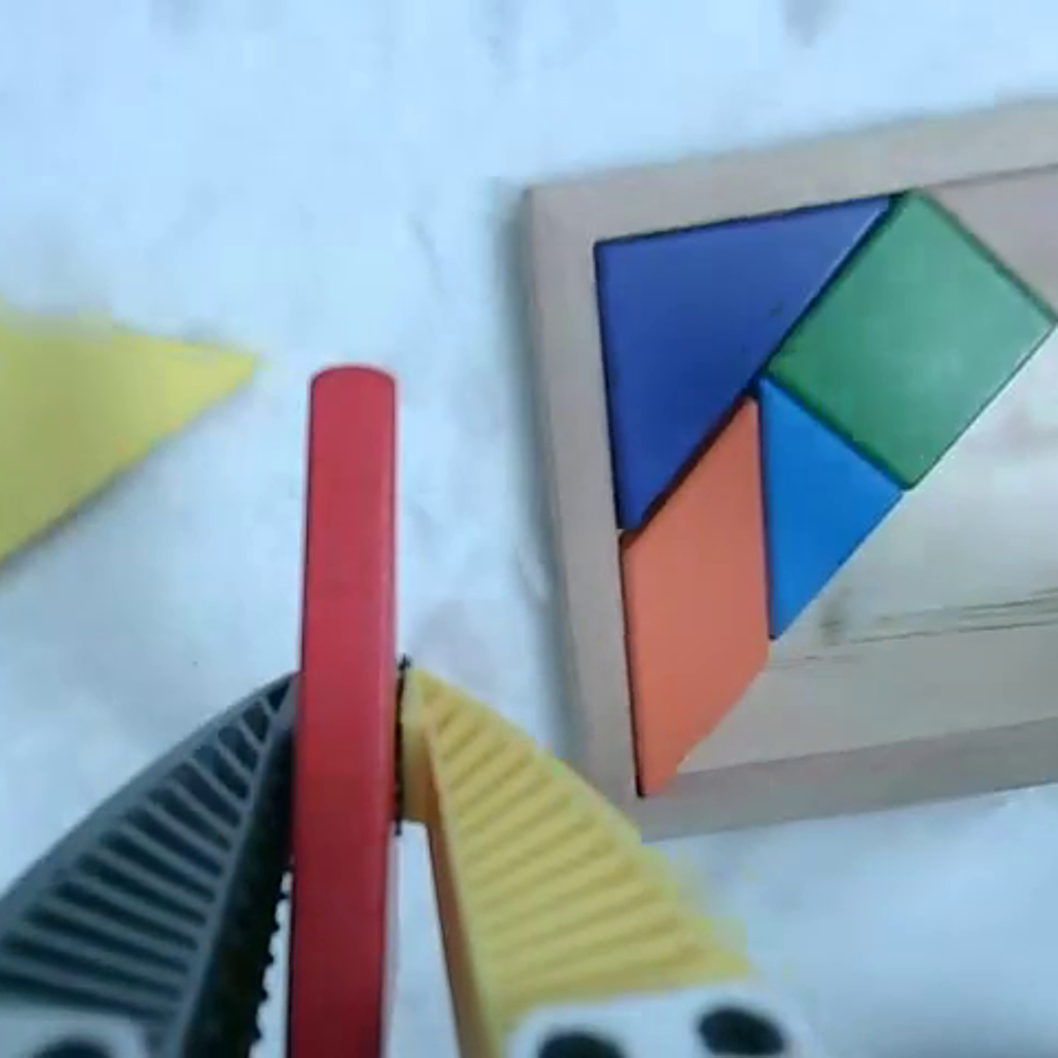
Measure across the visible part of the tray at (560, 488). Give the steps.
True size ≈ 12.8 cm
Opposite edges: (805, 139), (875, 808)
Apparent size = √((875 - 805)² + (808 - 139)²) = 673 px
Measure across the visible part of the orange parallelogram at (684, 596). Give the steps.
True size ≈ 2.6 cm
Opposite edges: (622, 600), (765, 592)
Apparent size = √((765 - 622)² + (600 - 592)²) = 143 px
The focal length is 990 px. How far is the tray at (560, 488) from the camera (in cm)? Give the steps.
Depth = focal length · true size / apparent size = 990 · 12.8 / 673 = 18.8 cm
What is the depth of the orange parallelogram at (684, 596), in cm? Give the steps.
Depth = focal length · true size / apparent size = 990 · 2.6 / 143 = 18.0 cm
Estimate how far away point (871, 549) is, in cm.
18.6
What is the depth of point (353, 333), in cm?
17.2
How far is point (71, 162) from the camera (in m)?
0.163
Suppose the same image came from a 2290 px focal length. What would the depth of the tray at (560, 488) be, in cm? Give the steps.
Depth = focal length · true size / apparent size = 2290 · 12.8 / 673 = 43.6 cm
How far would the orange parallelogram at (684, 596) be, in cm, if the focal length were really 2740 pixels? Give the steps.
Depth = focal length · true size / apparent size = 2740 · 2.6 / 143 = 49.8 cm
